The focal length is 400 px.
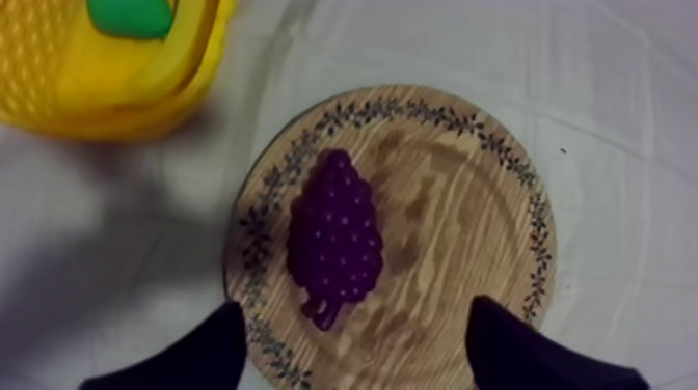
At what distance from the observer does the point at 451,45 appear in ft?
1.344

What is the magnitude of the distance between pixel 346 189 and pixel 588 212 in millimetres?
309

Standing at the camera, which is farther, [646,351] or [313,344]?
[646,351]

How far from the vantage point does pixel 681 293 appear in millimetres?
484

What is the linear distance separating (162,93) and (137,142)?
0.194 feet

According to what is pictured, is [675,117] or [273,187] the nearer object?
[273,187]

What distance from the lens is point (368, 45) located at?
0.391 meters

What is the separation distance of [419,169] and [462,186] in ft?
0.158

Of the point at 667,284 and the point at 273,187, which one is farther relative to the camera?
the point at 667,284

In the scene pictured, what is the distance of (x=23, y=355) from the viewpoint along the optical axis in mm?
281

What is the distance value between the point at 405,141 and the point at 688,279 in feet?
1.859

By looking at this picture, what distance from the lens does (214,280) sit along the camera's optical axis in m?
0.340

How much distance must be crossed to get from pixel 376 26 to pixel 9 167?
40.4 cm

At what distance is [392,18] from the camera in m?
0.398

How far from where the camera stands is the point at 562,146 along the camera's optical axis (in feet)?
1.411

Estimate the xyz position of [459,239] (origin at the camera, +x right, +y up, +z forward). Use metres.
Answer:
(0.108, -0.040, 0.380)

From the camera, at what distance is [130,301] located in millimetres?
318

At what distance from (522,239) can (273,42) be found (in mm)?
322

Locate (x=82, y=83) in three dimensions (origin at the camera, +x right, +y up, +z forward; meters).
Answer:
(-0.247, 0.107, 0.303)

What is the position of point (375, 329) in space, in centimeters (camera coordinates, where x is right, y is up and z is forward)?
(2.5, -12.1, 35.7)

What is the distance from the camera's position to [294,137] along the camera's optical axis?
1.200ft

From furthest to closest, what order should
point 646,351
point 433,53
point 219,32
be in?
1. point 646,351
2. point 433,53
3. point 219,32

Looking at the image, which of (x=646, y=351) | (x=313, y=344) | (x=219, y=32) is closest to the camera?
(x=219, y=32)
